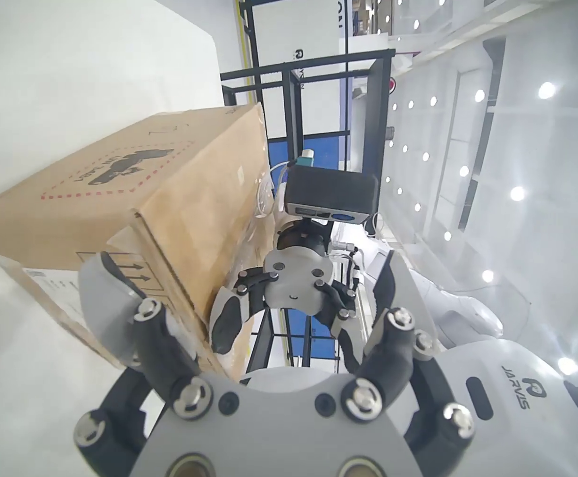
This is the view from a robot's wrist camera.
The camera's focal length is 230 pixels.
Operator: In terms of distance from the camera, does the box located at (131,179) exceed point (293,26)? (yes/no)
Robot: no
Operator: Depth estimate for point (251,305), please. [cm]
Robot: 21.1cm
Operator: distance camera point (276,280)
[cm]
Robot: 21.0cm
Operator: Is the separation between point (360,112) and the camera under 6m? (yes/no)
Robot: yes
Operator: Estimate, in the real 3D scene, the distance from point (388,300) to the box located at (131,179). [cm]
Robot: 16.0cm
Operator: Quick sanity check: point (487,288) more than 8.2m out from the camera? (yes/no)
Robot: no
